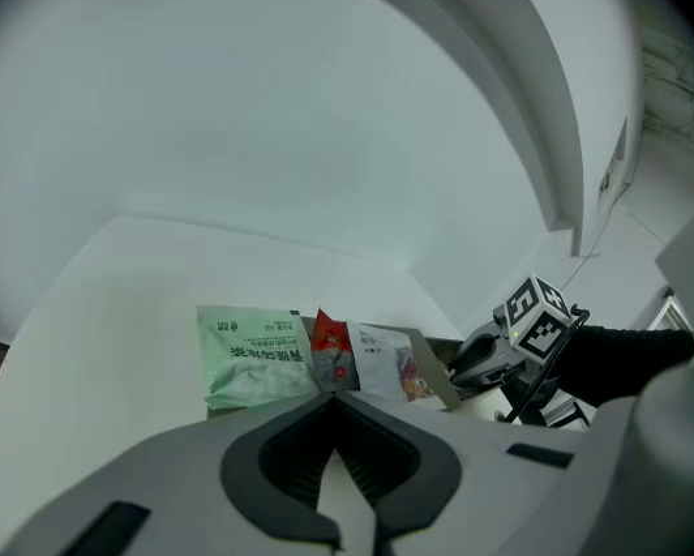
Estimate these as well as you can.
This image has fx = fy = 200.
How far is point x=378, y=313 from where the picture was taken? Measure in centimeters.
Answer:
37.7 centimeters
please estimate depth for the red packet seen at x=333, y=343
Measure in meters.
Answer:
0.161 meters
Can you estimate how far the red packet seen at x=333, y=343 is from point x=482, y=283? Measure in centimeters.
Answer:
106.0 centimeters
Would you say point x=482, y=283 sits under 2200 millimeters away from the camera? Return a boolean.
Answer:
true
